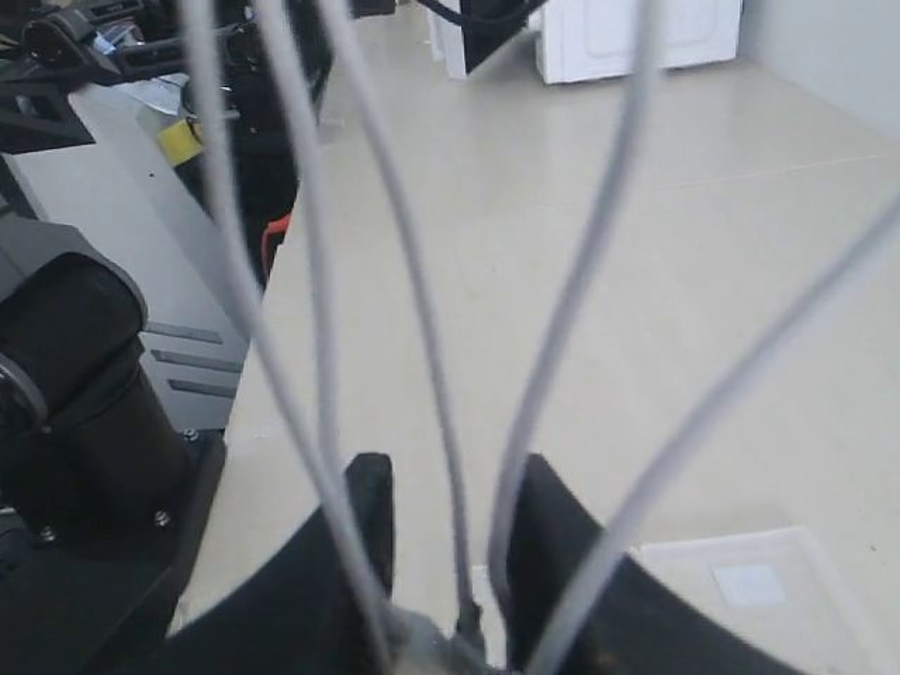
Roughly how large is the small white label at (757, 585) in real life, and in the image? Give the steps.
True size ≈ 3.1 cm
Endpoints: (720, 588), (780, 584)
Apparent size = √((780 - 720)² + (588 - 584)²) = 60 px
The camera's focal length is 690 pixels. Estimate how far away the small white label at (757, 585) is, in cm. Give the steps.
Depth = focal length · true size / apparent size = 690 · 3.1 / 60 = 35.6 cm
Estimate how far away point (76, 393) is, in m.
0.38
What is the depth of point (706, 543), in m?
0.40
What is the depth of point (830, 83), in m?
0.92
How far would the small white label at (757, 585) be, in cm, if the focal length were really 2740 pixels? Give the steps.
Depth = focal length · true size / apparent size = 2740 · 3.1 / 60 = 141.6 cm
